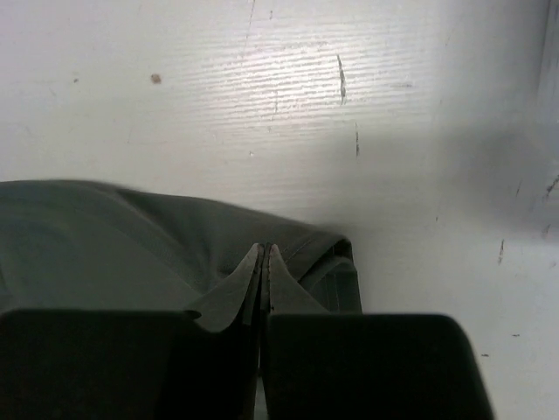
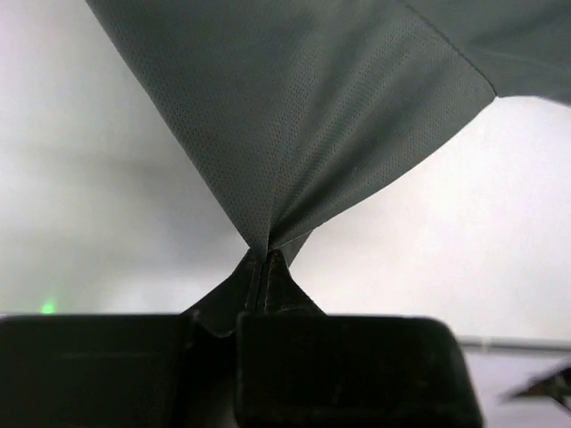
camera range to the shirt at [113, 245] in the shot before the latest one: 9.5in.
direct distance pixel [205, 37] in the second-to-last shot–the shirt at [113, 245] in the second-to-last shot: 6.0in.
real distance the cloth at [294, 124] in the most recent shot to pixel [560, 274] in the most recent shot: 10.4in.
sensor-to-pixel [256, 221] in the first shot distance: 8.6in.
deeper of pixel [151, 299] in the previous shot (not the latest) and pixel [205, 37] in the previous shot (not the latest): Pixel [151, 299] in the previous shot (not the latest).
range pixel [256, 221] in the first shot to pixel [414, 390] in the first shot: 7.5in.
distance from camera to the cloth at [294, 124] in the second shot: 6.2in.
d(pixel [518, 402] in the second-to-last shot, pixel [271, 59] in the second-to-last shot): 10.3in.
